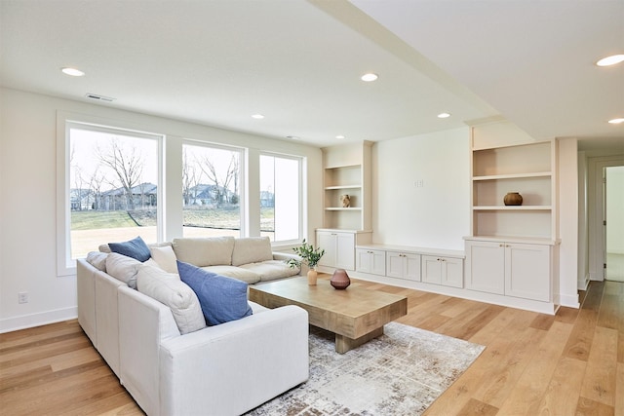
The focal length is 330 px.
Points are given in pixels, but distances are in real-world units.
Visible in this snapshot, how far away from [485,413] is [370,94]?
294cm

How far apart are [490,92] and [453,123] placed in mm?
2483

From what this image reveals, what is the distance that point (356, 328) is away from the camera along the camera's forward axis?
262 centimetres

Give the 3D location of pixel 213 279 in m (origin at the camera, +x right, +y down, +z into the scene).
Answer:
(-0.62, 0.44, 2.08)

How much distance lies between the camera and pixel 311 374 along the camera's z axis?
2488mm

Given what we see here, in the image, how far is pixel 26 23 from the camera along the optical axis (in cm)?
222

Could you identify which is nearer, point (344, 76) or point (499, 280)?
point (344, 76)

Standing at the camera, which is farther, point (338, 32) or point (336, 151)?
point (336, 151)

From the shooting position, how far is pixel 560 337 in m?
3.26

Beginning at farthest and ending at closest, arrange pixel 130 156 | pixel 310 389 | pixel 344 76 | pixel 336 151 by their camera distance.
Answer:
pixel 336 151 > pixel 130 156 > pixel 344 76 > pixel 310 389

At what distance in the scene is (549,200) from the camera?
4.52 meters

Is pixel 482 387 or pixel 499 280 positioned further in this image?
pixel 499 280

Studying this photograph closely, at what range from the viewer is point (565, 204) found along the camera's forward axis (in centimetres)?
432

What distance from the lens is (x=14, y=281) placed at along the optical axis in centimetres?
351

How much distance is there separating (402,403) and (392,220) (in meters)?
4.17

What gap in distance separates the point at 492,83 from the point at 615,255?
357 inches

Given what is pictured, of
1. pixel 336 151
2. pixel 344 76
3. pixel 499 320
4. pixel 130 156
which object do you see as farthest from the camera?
pixel 336 151

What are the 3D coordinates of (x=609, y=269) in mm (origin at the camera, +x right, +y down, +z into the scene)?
(6021, 1242, 6719)

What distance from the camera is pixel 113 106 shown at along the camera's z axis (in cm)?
408

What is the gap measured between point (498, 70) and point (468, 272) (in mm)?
3258

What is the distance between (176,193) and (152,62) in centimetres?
226

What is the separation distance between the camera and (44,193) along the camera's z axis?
3684mm

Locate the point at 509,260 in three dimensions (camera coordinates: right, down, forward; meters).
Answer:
(2.55, 0.68, 4.30)
